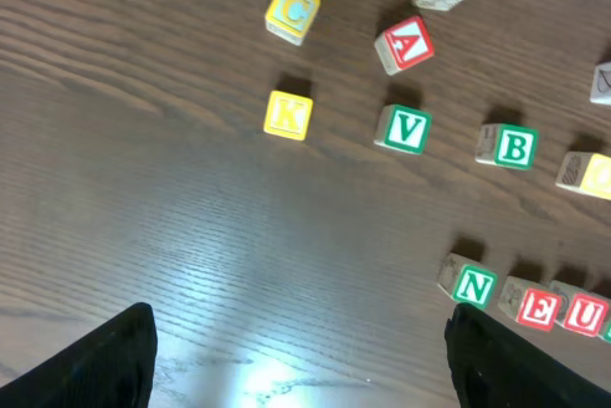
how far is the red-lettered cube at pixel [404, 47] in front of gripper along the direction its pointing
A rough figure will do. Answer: 228 mm.
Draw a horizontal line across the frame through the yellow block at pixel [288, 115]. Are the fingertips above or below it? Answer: Below.
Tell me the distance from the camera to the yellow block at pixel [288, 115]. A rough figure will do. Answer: 288 mm.
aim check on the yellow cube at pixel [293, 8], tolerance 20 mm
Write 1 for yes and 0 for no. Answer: 0
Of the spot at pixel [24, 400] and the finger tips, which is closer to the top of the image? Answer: The finger tips.
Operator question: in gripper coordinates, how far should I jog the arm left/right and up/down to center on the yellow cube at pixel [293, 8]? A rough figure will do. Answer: Left: 3 mm / up: 59 mm.
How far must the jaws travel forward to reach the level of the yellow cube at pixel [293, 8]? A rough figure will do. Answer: 234 mm.
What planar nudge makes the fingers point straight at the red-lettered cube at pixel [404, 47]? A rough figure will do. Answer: Right: 75 mm / up: 33 mm.
